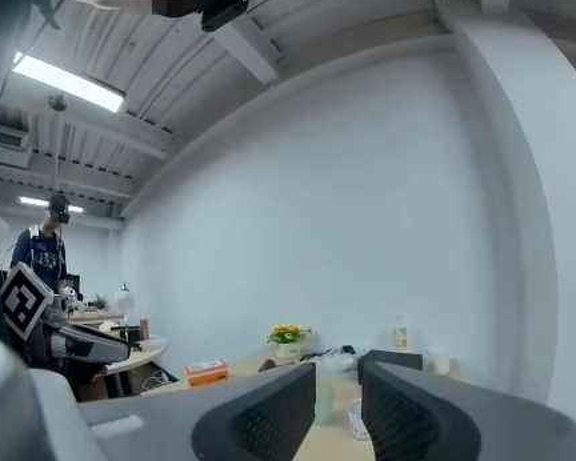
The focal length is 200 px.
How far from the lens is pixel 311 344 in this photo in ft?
3.17

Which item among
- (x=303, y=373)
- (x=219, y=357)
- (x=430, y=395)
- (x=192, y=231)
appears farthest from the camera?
(x=192, y=231)

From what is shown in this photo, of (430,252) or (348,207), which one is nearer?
(430,252)

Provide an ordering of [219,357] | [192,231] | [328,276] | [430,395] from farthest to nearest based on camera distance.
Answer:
[192,231] → [219,357] → [328,276] → [430,395]

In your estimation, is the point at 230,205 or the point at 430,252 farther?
the point at 230,205

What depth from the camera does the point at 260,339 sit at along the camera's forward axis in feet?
3.92

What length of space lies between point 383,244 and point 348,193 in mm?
335

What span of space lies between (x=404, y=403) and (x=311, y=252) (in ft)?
3.44

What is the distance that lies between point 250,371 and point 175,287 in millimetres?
1555

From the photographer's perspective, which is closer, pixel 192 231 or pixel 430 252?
pixel 430 252

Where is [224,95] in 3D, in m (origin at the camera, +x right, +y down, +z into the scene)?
(-0.661, -1.314, 1.865)

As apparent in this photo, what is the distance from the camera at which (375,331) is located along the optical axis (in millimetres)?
797

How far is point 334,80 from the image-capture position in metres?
1.28

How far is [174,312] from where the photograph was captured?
1.94 metres

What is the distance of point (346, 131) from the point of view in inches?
44.47

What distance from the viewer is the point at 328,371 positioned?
26.35 inches

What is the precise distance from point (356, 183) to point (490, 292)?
0.84m

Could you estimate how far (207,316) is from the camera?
1570 mm

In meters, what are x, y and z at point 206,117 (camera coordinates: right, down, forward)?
(-0.902, -1.195, 2.078)

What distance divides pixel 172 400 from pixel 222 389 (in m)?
0.02

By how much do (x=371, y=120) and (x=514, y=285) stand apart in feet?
3.71

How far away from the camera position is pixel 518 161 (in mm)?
483

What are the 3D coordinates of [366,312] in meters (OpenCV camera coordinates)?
(0.362, 0.389, 0.846)
